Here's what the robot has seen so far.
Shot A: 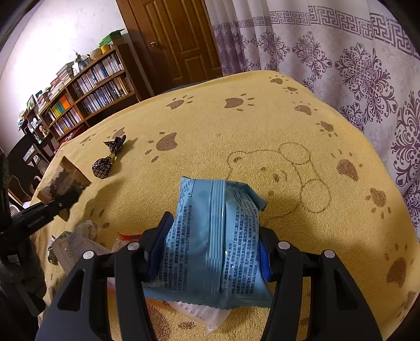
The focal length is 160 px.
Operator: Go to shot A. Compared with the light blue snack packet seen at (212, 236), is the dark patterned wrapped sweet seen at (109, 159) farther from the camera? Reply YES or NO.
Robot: YES
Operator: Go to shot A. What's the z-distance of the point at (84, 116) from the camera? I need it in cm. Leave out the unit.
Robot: 139.4
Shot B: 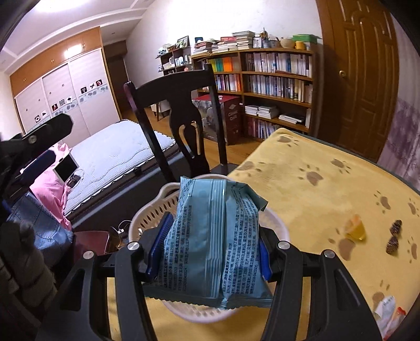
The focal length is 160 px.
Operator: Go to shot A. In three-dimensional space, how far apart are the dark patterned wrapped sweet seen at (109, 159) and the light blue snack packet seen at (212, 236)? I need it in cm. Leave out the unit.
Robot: 23.5
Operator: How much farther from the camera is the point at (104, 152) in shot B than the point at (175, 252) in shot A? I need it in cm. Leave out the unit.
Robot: 130.0
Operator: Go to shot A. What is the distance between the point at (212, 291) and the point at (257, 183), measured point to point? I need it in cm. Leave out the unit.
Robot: 11.3
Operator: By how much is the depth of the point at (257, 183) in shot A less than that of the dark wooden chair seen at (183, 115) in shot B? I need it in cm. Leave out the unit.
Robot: 49.3
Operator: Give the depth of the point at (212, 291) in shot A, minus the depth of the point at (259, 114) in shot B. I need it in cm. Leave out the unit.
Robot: -158.5
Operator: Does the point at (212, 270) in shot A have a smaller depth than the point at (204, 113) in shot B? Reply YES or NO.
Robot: YES
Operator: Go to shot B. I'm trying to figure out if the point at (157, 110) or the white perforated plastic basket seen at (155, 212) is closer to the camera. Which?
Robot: white perforated plastic basket seen at (155, 212)
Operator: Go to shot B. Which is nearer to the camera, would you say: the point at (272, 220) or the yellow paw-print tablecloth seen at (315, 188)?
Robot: point at (272, 220)
